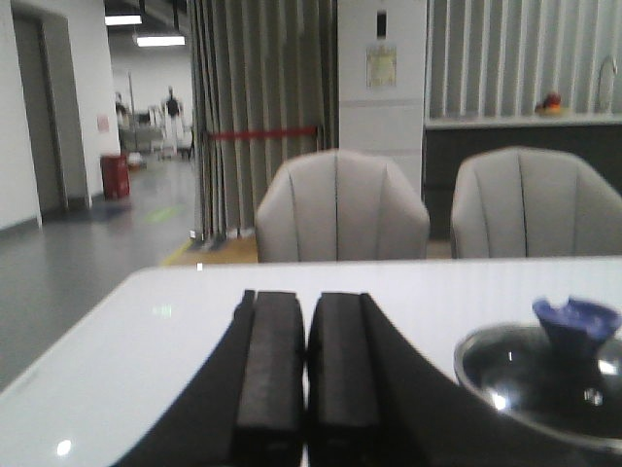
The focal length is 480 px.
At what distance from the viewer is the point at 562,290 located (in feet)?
2.519

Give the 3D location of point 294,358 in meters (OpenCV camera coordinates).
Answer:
(-0.003, 0.027, 0.087)

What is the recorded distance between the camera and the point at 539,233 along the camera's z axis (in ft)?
4.399

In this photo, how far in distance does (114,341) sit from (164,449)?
63.3cm

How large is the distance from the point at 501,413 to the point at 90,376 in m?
0.574

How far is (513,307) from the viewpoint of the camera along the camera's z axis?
70.4 cm

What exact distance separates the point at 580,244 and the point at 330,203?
2.253 feet

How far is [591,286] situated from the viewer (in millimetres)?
784

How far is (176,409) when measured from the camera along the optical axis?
6.8cm

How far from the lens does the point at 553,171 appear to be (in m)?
1.348

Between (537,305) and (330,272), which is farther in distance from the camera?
(330,272)

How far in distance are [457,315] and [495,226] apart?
72.8 centimetres

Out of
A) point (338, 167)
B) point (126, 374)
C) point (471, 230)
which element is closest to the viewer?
point (126, 374)

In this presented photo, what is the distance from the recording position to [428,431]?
6.3 cm

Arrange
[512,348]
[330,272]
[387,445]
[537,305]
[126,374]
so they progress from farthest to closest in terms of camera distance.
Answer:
1. [330,272]
2. [126,374]
3. [512,348]
4. [537,305]
5. [387,445]

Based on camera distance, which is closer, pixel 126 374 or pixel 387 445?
pixel 387 445

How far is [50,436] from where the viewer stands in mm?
445

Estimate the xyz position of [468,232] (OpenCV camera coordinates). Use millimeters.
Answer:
(414, 53, 1260)

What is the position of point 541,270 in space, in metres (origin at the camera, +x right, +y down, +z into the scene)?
(0.410, 0.105, 0.856)

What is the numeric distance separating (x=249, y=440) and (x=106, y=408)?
0.489m

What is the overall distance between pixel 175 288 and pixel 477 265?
0.550m

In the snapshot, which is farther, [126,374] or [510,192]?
[510,192]

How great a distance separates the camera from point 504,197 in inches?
53.05
